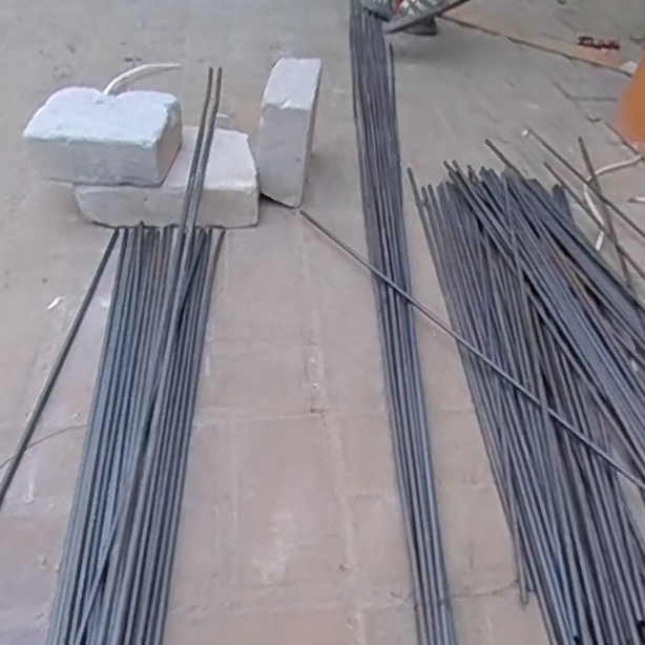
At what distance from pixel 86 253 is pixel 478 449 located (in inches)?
24.25

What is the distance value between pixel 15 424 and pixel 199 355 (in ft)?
0.70

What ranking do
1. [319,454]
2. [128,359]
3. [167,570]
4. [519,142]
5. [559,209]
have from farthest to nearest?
[519,142]
[559,209]
[128,359]
[319,454]
[167,570]

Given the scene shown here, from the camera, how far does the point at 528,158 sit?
47.58 inches

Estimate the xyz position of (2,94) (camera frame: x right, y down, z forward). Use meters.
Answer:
(-0.642, -0.459, 1.297)

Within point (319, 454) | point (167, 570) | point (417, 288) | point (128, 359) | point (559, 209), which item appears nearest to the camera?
point (167, 570)

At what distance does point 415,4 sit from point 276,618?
55.20 inches

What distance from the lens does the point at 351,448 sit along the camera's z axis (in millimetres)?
692

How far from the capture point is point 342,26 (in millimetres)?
1792

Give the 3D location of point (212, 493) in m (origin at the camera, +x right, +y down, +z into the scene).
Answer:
(-0.109, 0.170, 0.642)

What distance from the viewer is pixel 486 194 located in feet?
3.50

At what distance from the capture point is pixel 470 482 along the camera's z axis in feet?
2.18

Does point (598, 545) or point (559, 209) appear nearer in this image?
point (598, 545)

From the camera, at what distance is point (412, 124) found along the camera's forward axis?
4.469ft

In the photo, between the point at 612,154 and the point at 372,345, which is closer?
the point at 372,345

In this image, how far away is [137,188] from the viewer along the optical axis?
3.079 ft

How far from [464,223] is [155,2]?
1.39 m

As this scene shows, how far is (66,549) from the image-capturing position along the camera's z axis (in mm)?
583

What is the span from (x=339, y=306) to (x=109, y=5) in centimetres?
149.5

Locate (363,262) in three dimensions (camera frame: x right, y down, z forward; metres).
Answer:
(0.059, -0.086, 0.921)

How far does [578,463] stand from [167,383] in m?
0.45

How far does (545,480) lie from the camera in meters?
0.66

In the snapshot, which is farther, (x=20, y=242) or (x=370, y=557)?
(x=20, y=242)
